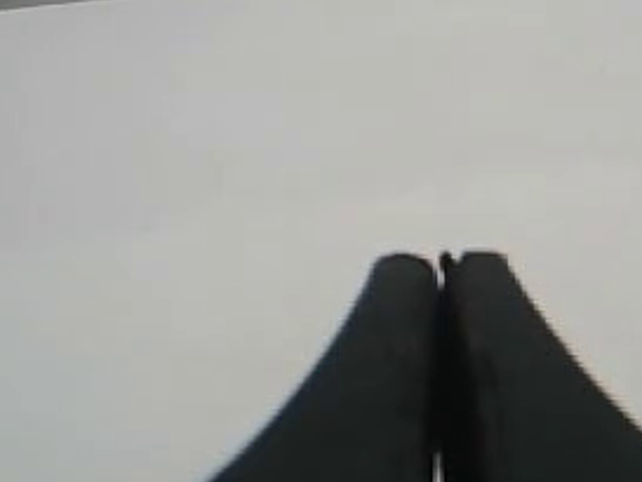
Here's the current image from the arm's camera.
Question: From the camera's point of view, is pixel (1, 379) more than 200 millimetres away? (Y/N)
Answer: Y

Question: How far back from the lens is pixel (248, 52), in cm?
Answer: 60.3

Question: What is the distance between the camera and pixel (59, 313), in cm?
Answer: 46.0

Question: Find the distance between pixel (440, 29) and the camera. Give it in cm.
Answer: 58.3

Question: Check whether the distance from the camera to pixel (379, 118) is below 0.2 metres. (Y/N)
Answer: N

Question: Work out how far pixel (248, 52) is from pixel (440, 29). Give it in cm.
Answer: 10.2

